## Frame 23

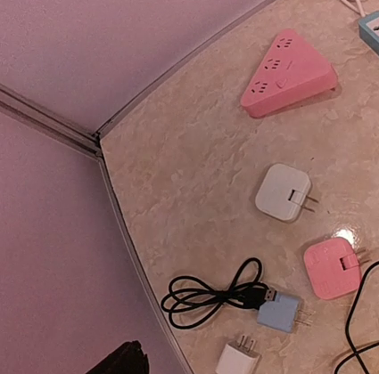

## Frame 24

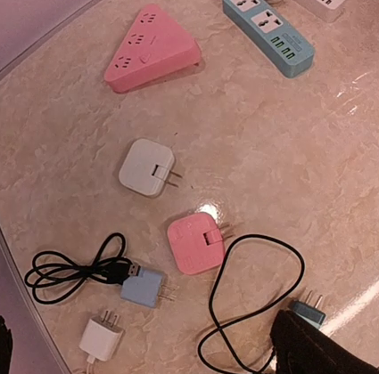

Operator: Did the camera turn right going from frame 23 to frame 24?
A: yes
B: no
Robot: A
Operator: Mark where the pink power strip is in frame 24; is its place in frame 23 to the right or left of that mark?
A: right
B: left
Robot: A
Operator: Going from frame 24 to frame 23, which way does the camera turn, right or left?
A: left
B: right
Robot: A
